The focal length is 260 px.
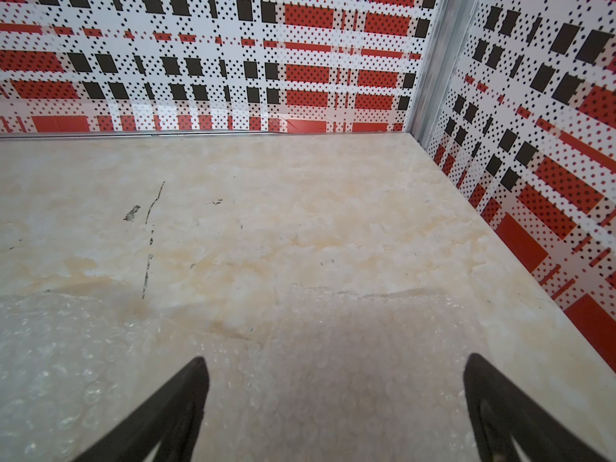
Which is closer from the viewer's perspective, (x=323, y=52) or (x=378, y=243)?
(x=378, y=243)

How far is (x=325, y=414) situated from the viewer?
161mm

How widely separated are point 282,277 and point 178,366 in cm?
9.3

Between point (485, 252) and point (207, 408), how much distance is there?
0.281 m

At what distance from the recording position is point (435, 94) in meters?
0.413

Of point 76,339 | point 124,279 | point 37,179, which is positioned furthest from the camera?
point 37,179

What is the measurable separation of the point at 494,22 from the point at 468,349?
1.201ft

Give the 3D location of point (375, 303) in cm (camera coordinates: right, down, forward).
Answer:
(5.8, 5.6, 21.5)

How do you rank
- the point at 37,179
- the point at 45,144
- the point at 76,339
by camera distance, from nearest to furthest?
the point at 76,339 → the point at 37,179 → the point at 45,144

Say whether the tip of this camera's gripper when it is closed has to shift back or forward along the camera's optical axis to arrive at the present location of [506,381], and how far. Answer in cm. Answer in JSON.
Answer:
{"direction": "back", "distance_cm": 1.9}

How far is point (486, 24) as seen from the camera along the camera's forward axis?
31.4 cm

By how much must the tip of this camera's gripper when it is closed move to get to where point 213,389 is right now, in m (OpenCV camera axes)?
(-0.067, 0.044, 0.075)

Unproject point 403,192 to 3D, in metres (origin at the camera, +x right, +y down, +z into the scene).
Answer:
(0.127, -0.048, 0.332)

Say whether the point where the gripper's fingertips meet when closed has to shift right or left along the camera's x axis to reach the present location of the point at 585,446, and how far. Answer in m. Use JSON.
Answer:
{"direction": "right", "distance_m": 0.054}

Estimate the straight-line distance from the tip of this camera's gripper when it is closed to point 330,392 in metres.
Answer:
0.089

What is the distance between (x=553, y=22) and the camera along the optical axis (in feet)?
0.778

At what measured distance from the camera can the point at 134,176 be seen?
1.070 ft

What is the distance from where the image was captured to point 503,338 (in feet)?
0.648

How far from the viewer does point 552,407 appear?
16.4cm

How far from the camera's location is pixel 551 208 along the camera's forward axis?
0.845 feet

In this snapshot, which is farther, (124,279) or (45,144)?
(45,144)

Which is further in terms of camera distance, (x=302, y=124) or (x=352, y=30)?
(x=302, y=124)

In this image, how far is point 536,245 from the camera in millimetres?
278

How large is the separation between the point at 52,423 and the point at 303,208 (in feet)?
0.761

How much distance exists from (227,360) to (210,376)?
0.012 metres

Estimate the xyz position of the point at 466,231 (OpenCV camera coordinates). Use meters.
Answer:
(0.182, 0.000, 0.283)

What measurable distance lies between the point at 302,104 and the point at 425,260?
32.6 cm
